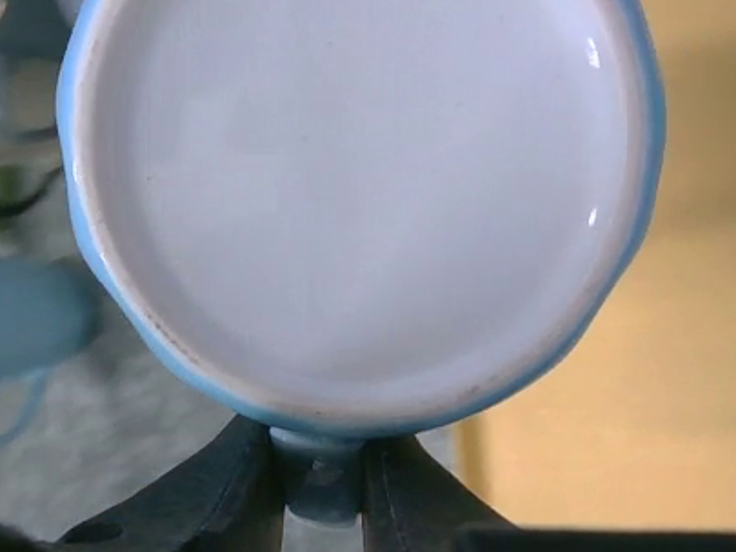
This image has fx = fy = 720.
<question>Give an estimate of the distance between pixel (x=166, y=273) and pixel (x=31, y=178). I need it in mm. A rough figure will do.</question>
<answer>They're about 438mm apart.</answer>
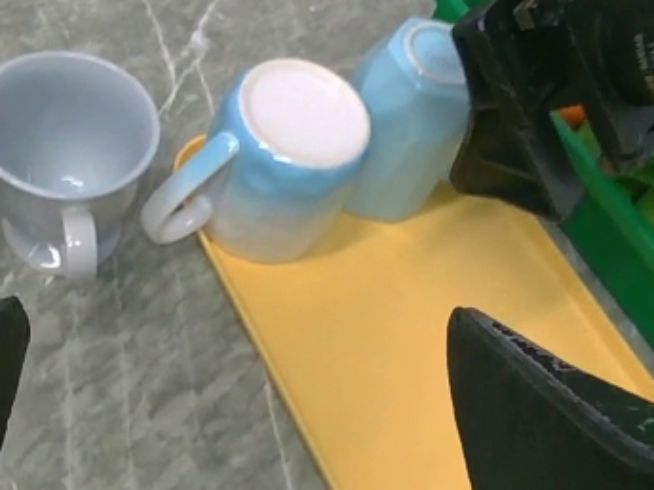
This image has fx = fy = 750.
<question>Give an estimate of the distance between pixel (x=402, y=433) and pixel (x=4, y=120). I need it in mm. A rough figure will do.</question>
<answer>They're about 261mm apart.</answer>
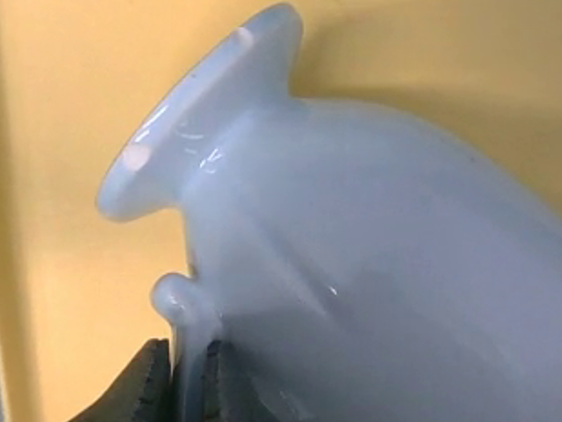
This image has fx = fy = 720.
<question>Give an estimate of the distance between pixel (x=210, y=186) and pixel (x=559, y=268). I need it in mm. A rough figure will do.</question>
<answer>They're about 69mm apart.</answer>
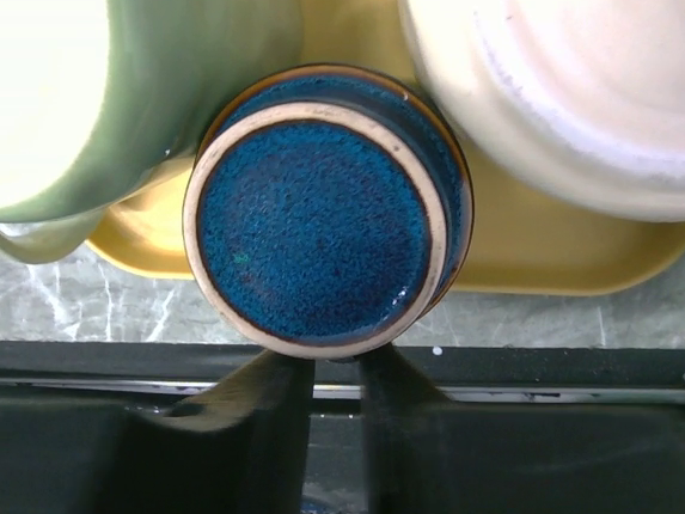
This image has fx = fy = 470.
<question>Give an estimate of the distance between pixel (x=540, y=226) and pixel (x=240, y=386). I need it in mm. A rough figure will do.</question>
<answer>They're about 119mm apart.</answer>
